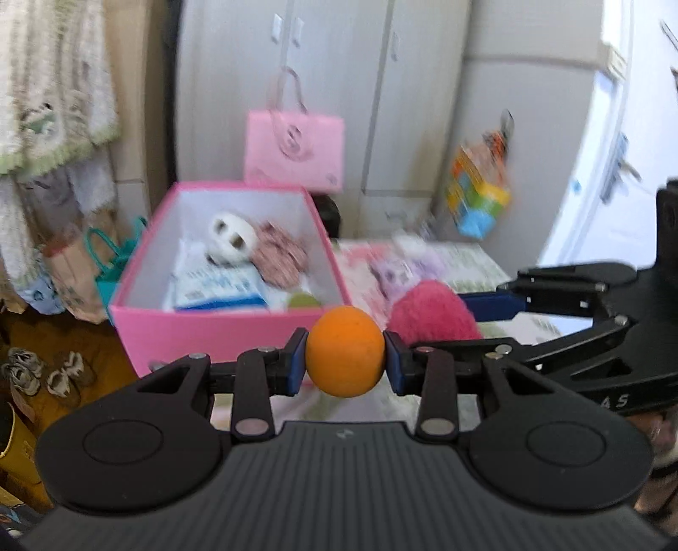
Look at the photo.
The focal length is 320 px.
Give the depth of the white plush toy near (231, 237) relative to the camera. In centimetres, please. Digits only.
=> 41.7
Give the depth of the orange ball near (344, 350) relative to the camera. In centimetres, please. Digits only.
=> 12.8
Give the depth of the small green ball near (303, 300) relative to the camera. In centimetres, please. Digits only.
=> 37.0
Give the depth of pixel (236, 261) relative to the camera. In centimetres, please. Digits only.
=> 42.7
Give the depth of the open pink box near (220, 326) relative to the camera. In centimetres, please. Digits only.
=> 22.7
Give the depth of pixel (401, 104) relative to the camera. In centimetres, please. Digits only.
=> 108.0
